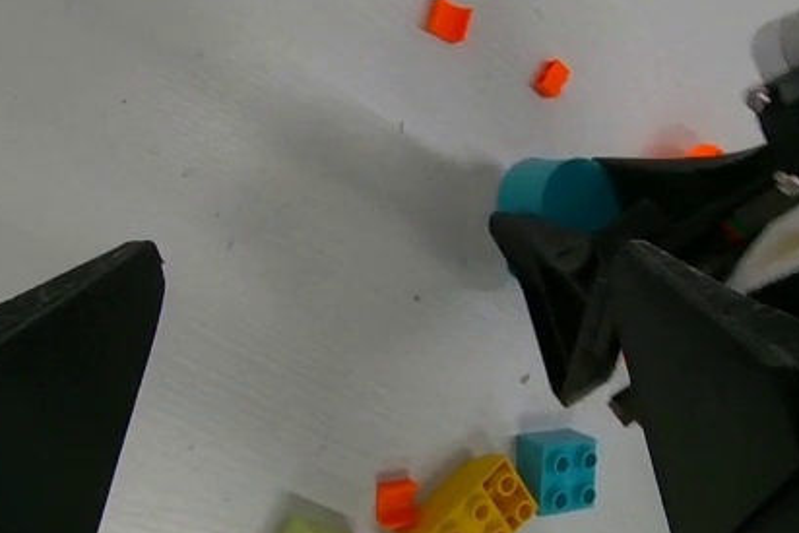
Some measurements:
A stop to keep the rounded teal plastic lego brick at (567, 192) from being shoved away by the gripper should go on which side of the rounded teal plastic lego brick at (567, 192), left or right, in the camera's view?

right

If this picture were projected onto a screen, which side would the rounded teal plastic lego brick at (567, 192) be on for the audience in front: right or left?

right

